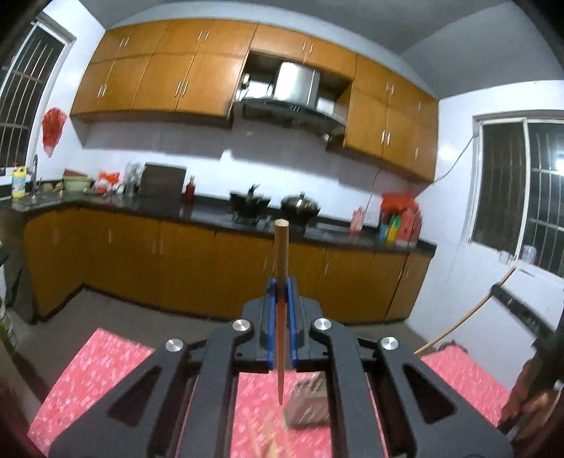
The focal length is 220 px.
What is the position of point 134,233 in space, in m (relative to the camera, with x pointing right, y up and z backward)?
(-0.993, -0.026, -1.221)

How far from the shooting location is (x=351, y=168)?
201.2cm

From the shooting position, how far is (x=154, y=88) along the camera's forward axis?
119.6cm

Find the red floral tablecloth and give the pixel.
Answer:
[92, 377]

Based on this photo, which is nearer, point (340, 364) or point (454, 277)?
point (340, 364)

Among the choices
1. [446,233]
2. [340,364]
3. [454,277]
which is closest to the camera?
[340,364]

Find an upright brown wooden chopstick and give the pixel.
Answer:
[280,261]

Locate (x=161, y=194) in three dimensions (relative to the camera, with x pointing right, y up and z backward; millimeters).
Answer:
(-1037, 310, -1666)

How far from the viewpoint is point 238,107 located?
1.461 metres

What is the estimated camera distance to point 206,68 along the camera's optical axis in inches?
48.70

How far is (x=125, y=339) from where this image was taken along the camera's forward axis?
974mm

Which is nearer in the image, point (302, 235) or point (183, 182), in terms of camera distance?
point (302, 235)

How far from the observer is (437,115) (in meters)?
1.664

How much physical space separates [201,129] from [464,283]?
2.667m

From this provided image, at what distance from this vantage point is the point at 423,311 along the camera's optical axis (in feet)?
5.545

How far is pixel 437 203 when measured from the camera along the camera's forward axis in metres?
1.748

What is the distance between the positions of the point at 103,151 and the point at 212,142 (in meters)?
1.203

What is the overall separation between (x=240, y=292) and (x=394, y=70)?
8.179 ft

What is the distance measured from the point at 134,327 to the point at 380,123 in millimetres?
2496

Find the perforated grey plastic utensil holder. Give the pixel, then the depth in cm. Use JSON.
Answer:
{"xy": [308, 405], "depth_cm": 26.5}
